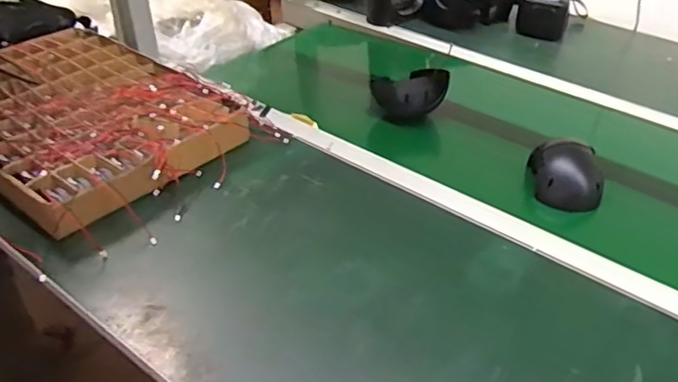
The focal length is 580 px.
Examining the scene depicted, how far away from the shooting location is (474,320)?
636mm

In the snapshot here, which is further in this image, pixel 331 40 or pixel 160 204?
pixel 331 40

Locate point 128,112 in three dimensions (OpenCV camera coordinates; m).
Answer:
(-0.313, -0.118, 0.900)

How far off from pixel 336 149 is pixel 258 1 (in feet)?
2.47

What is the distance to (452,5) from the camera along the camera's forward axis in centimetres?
129.6

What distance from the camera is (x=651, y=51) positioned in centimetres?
126.3

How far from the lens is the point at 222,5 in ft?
4.11

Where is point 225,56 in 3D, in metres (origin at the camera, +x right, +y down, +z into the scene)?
(-0.232, -0.278, 1.225)

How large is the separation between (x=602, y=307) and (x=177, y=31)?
1016 millimetres

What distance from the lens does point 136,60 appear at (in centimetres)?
105.8

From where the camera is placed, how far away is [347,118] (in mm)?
1501

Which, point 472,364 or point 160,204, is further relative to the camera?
point 160,204

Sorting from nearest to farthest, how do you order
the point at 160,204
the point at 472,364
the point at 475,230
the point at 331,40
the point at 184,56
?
the point at 472,364 → the point at 475,230 → the point at 160,204 → the point at 184,56 → the point at 331,40

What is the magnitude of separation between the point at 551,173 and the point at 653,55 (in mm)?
667

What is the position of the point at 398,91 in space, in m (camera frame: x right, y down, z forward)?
(0.098, -0.161, 0.939)

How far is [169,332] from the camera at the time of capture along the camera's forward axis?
0.64 m

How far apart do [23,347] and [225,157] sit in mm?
802

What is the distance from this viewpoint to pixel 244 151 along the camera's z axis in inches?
35.01

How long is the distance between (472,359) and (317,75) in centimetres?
102.0

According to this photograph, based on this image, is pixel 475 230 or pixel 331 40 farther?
pixel 331 40

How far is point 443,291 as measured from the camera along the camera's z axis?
2.190 feet

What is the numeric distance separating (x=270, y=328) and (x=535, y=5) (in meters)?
0.95

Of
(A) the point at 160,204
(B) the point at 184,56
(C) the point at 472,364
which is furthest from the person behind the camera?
(B) the point at 184,56
